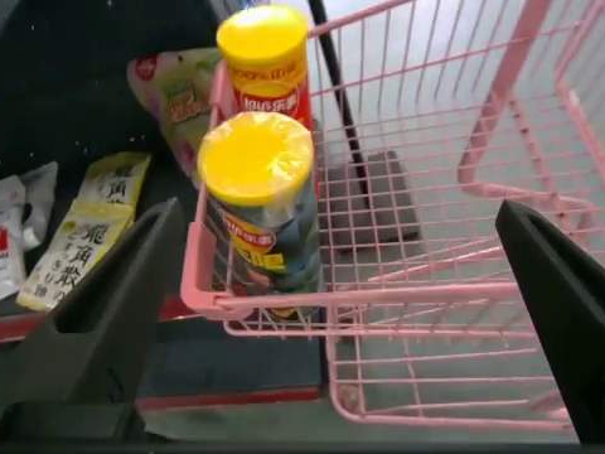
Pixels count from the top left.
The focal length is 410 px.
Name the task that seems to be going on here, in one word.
Shopping

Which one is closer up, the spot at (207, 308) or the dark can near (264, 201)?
dark can near (264, 201)

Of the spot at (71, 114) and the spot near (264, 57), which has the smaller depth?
spot near (264, 57)

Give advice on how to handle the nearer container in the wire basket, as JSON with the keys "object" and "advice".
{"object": "nearer yellow-lidded container", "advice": "Grip it around the sides with gentle, even pressure and lift it straight up so it clears the basket rim."}

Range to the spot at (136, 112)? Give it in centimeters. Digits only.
67.7

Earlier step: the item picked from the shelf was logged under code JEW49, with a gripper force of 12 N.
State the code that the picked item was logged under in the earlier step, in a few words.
Code JEW49

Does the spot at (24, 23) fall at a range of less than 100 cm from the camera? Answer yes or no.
yes

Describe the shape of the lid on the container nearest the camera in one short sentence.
The lid is round, like a flat disc.

